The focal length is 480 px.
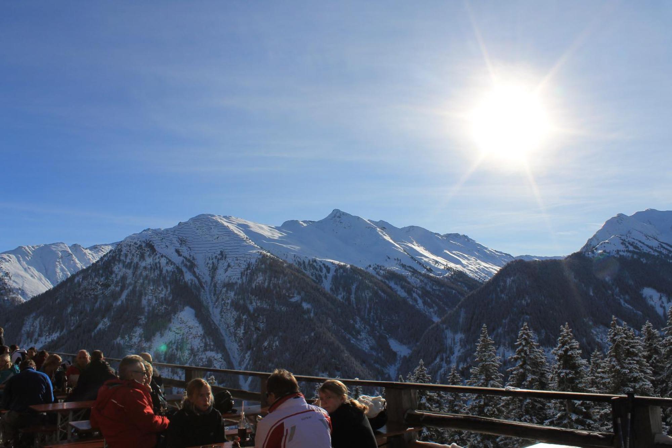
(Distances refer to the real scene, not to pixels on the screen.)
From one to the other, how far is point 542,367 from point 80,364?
2438 cm

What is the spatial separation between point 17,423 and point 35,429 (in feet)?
1.08

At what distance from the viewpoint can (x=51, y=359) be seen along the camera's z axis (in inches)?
424

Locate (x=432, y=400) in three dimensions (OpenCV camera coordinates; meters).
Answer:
(5.47, 10.01, 27.33)

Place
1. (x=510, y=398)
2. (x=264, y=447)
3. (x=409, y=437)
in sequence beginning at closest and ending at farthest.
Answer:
(x=264, y=447) < (x=409, y=437) < (x=510, y=398)

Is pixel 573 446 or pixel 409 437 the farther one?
pixel 409 437

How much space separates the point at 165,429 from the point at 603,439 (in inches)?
173

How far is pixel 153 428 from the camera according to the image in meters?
5.05

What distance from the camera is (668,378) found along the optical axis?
26.2 meters

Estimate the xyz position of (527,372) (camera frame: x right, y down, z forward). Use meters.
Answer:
(10.63, 8.26, 26.77)

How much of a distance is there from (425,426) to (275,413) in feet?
9.95

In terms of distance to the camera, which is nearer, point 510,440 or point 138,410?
point 138,410

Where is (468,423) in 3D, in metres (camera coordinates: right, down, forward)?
(1.54, 2.32, 5.61)

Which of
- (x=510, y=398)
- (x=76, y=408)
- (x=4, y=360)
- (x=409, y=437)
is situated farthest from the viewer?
(x=510, y=398)

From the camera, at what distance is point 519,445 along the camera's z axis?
24016 millimetres

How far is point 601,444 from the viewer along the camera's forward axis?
4.48 m

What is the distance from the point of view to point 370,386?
20.2ft

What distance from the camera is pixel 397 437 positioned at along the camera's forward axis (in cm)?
620

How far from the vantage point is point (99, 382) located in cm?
799

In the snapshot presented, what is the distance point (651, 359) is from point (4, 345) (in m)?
33.5

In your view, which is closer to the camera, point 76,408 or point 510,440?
point 76,408

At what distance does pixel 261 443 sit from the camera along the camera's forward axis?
3674 mm

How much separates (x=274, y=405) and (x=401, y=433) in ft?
9.37
